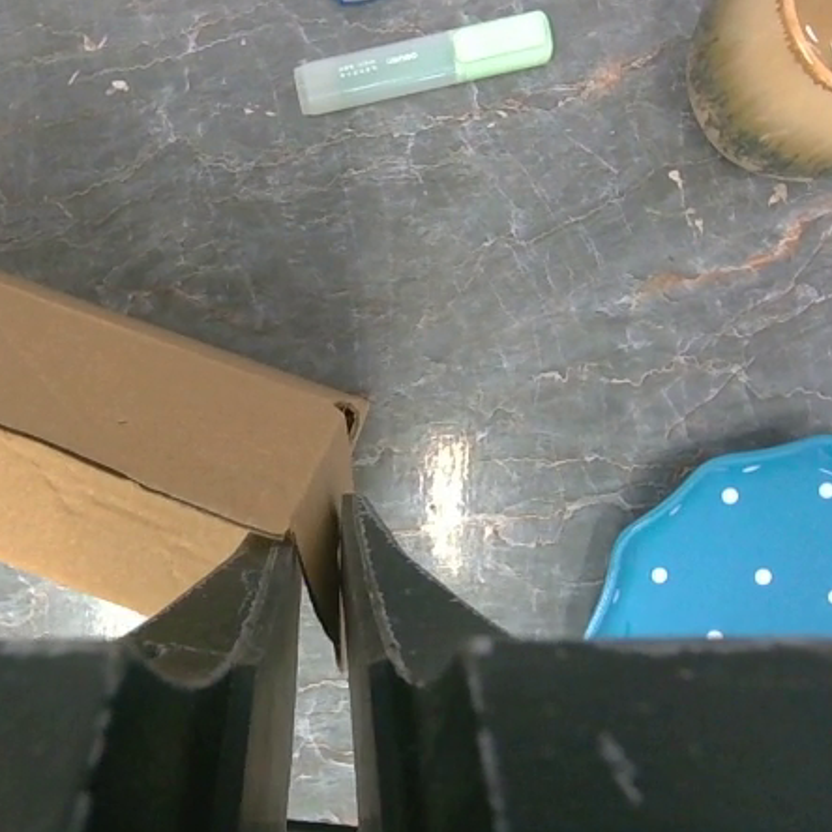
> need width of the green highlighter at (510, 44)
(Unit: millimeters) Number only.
22
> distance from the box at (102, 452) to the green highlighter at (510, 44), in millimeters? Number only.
274
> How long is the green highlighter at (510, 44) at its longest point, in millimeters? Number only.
116
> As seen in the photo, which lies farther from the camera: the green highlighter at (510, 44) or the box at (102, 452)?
green highlighter
